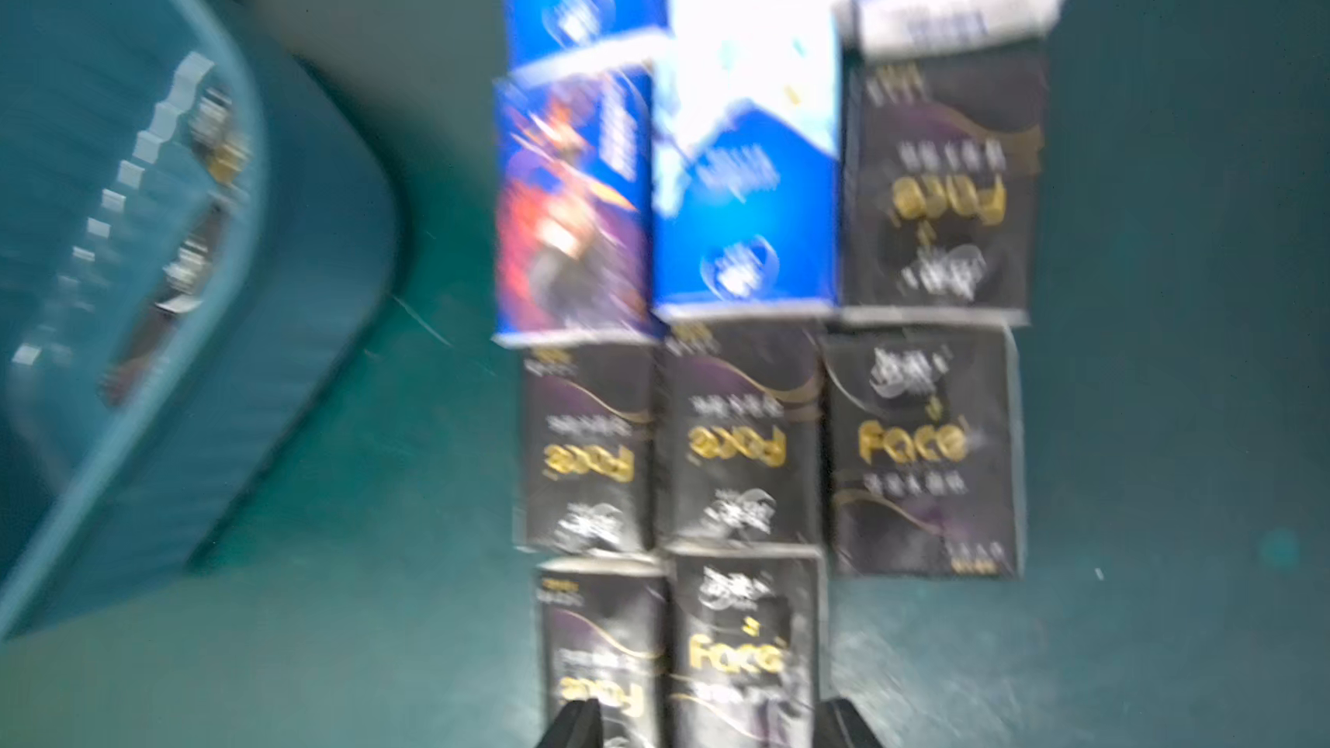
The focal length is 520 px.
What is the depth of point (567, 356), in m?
0.167
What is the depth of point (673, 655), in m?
0.159
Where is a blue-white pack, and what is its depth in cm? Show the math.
Location: (748, 67)
Edges: (653, 151), (838, 153)
Size in the image = sqrt((838 - 653)^2 + (153 - 151)^2) = 185 px
True size: about 5.3 cm
Depth = focal length * true size / size in the image = 520 * 5.3 / 185 = 14.9 cm
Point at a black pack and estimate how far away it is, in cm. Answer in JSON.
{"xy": [923, 389], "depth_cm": 14.0}
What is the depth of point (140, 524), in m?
0.196
